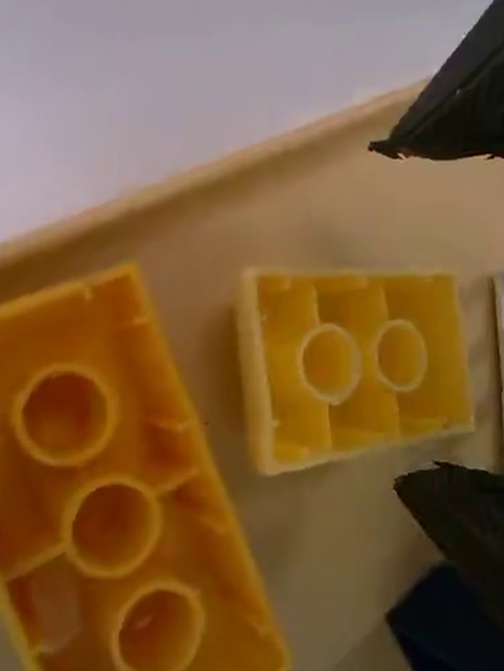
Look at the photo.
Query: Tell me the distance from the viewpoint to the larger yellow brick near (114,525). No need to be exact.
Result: Approximately 8 cm
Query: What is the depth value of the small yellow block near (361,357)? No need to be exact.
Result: Approximately 9 cm
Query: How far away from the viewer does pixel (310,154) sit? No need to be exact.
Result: Approximately 12 cm
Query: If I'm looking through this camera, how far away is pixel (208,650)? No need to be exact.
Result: Approximately 8 cm
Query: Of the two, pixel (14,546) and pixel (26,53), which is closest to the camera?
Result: Pixel (14,546)
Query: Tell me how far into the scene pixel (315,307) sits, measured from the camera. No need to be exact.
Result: Approximately 9 cm
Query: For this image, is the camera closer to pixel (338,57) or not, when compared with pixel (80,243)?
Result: No
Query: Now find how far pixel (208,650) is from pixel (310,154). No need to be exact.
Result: Approximately 10 cm
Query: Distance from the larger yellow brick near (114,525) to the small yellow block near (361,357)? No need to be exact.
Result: Approximately 5 cm
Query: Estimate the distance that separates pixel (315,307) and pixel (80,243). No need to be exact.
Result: Approximately 4 cm
